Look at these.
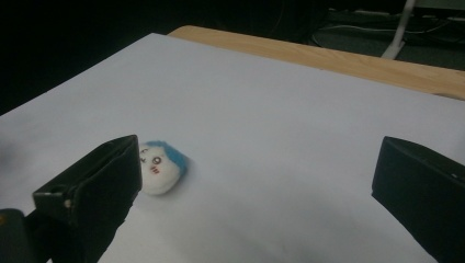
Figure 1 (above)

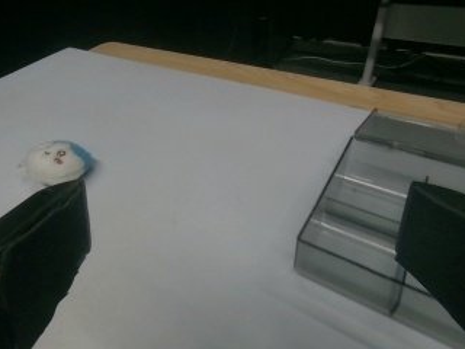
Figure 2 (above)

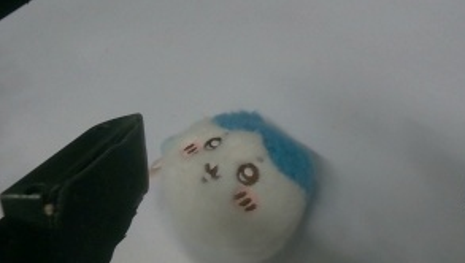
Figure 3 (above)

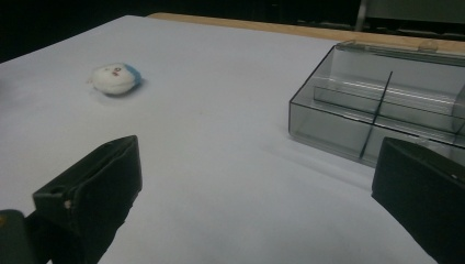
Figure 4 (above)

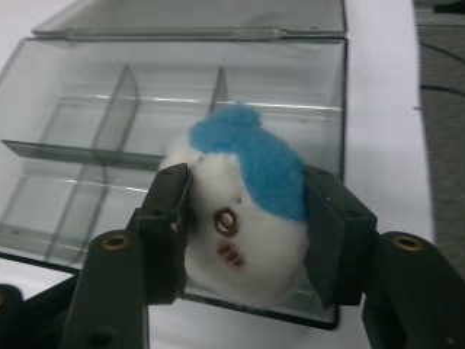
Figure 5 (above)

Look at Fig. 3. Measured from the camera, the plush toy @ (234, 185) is 126mm away.
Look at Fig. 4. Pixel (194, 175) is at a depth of 205mm.
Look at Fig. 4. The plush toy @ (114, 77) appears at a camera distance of 301mm.
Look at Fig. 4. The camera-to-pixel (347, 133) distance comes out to 178mm.
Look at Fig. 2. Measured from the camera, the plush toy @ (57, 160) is 288mm away.
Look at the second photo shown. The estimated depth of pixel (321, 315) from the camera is 206mm.
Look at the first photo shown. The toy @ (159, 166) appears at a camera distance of 222mm.
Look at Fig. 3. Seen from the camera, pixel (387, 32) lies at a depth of 182mm.
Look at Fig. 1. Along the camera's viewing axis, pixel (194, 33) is 553mm out.
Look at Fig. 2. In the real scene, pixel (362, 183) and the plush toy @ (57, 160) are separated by 281mm, point to point.
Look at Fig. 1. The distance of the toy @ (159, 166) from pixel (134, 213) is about 51mm.
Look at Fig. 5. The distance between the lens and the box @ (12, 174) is 180mm.
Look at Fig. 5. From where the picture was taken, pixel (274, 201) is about 90mm away.
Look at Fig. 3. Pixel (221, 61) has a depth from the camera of 215mm.
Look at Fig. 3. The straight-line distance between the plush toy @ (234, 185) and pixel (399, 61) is 111mm.
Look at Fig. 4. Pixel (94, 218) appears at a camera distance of 61mm.
